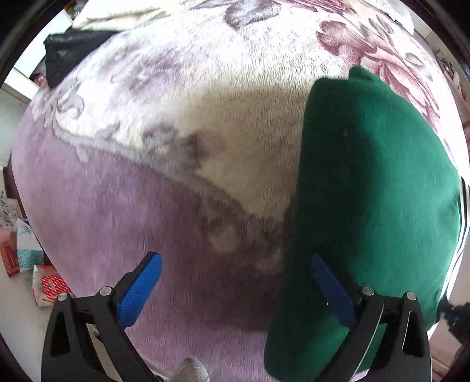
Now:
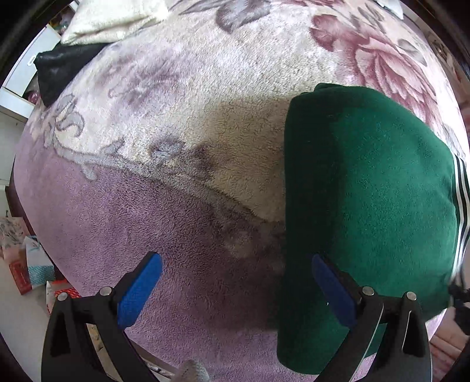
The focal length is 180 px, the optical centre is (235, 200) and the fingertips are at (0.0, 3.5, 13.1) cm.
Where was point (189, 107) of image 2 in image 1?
[187, 96]
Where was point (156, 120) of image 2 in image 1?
[153, 107]
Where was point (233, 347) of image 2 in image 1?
[211, 347]
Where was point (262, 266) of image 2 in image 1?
[247, 263]
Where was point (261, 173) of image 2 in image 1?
[253, 166]
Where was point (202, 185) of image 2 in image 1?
[191, 174]
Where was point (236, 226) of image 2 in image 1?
[222, 219]
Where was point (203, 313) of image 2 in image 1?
[182, 309]
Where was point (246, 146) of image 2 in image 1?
[240, 137]
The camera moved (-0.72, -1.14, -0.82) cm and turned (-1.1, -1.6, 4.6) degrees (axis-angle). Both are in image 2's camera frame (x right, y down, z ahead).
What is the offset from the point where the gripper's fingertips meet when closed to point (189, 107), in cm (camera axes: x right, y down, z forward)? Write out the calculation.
In image 1: (187, 96)
Lens distortion: too large to triangulate
Depth by eye: about 20.5 cm
Right of the camera: about -6.0 cm
Down from the camera: about -12.1 cm
Offset = (right, down, depth) - fingertips = (-6.0, -12.1, 20.5) - (0.0, 3.5, 13.1) = (-6.0, -15.6, 7.4) cm
Between the fingers? no
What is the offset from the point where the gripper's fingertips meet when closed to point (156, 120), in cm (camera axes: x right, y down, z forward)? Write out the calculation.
In image 1: (153, 107)
Lens distortion: too large to triangulate
Depth by eye: about 20.6 cm
Right of the camera: about -10.6 cm
Down from the camera: about -10.8 cm
Offset = (right, down, depth) - fingertips = (-10.6, -10.8, 20.6) - (0.0, 3.5, 13.1) = (-10.6, -14.3, 7.5) cm
Between the fingers? no
